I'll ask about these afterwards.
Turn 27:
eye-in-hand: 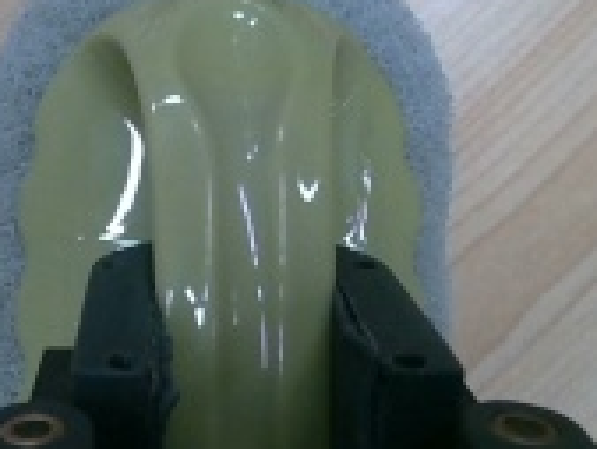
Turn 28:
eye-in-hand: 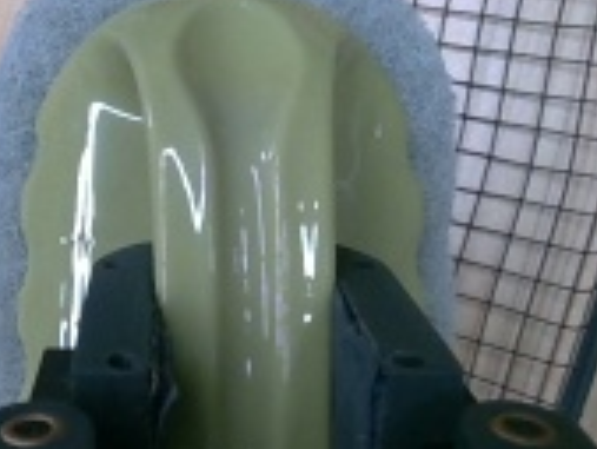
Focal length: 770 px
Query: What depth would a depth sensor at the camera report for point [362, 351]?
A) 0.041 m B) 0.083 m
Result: B) 0.083 m
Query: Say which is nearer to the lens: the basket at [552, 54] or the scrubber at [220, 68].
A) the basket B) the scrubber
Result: B) the scrubber
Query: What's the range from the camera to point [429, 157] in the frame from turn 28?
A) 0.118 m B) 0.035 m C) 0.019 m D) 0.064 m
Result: A) 0.118 m
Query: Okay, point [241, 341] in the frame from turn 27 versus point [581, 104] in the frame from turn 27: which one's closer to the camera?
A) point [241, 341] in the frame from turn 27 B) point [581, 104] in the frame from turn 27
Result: A) point [241, 341] in the frame from turn 27
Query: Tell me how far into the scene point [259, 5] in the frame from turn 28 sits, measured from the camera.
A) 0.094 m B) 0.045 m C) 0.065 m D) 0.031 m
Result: A) 0.094 m
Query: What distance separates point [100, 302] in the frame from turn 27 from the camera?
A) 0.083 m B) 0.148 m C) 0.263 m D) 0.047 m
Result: A) 0.083 m
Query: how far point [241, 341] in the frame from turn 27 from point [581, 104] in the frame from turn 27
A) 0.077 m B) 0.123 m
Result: B) 0.123 m
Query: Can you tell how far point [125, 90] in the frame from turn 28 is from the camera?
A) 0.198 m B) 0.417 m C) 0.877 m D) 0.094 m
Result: D) 0.094 m
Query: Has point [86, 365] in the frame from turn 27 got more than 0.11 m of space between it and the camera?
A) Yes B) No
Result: B) No
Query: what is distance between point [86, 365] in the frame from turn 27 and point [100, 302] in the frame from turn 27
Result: 0.012 m.
